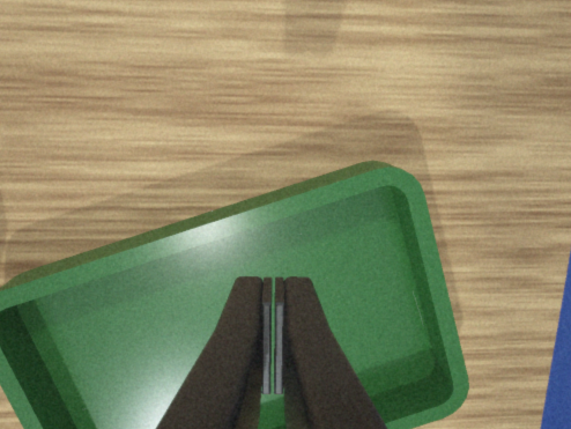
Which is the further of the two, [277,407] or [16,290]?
[277,407]

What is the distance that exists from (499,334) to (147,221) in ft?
0.613

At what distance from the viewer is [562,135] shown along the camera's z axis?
0.213m

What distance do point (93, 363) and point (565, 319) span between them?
1265mm

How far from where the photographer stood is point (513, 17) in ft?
0.652

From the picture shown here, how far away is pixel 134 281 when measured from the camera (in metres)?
0.208

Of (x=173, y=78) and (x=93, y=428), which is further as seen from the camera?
(x=93, y=428)

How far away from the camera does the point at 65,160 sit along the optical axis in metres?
0.196

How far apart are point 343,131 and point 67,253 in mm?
138

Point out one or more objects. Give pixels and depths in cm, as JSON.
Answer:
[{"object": "tray", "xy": [177, 301], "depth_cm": 21.2}]

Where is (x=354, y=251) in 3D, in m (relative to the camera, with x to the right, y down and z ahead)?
(0.033, 0.018, 0.214)

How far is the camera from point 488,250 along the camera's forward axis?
0.224 meters

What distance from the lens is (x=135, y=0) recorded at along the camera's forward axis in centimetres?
18.4

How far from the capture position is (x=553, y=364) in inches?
46.94

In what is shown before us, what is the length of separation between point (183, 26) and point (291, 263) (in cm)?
11.4

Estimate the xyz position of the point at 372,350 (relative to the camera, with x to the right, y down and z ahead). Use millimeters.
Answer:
(44, 69, 227)

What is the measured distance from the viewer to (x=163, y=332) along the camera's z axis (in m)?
0.215

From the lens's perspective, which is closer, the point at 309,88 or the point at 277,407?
the point at 309,88
